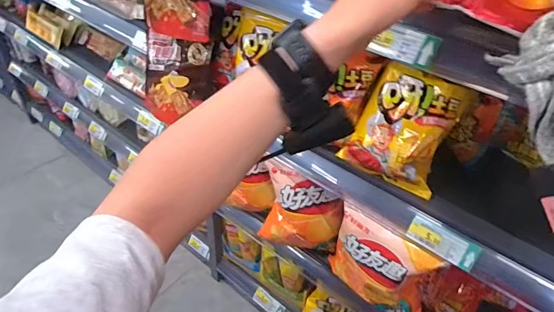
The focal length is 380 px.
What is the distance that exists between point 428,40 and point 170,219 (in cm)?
33.5

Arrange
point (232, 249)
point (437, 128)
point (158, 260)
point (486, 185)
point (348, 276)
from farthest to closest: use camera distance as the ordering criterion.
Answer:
point (232, 249) > point (348, 276) > point (486, 185) > point (437, 128) > point (158, 260)

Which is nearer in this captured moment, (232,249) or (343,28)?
(343,28)

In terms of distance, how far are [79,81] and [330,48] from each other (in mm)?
1196

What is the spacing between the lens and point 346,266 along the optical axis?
2.316 ft

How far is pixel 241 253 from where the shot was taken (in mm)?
1050

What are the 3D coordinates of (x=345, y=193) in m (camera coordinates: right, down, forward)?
(0.115, 0.063, 0.632)

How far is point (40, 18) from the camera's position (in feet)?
4.180

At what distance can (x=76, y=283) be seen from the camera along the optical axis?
0.790ft

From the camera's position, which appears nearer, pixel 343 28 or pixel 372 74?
pixel 343 28

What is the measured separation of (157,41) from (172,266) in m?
0.747

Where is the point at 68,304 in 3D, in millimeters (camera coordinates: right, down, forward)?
(-126, 90, 229)

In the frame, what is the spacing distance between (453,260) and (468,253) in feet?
0.071

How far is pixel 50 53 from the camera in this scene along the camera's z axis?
4.044 ft

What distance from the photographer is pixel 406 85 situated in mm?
529

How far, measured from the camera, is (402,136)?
0.537 meters

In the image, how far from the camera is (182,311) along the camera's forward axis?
1111mm

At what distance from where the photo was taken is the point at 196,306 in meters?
1.138

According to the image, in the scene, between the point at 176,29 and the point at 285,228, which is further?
the point at 285,228

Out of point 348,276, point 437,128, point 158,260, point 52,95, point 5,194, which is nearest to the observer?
point 158,260

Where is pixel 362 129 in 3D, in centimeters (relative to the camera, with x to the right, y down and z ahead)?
(13.1, -4.1, 57.9)

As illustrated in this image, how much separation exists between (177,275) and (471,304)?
2.753 feet

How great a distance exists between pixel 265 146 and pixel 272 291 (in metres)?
0.793
